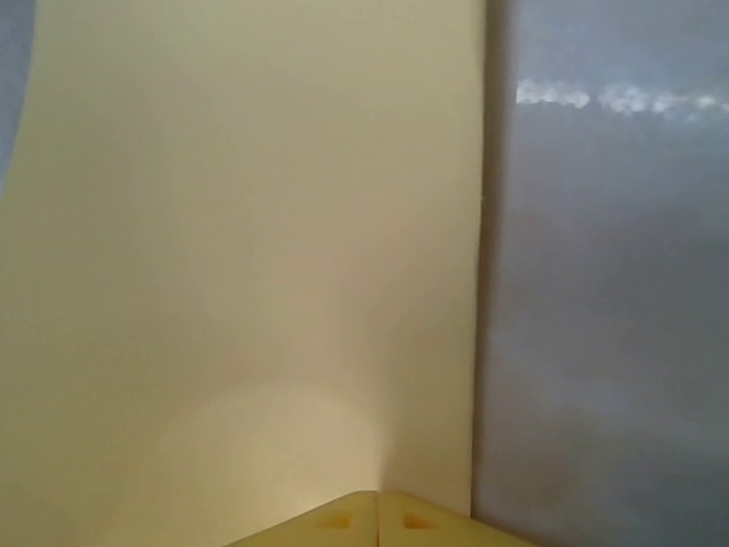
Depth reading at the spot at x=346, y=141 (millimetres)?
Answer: approx. 78 millimetres
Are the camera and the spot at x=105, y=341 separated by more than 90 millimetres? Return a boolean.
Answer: true
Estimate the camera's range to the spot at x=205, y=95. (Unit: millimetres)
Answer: approx. 94 millimetres
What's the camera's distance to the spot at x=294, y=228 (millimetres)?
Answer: approx. 89 millimetres
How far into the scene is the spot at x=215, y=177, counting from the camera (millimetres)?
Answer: approx. 98 millimetres
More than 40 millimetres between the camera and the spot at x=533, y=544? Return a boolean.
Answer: true
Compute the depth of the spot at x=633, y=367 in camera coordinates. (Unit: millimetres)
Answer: approx. 59 millimetres
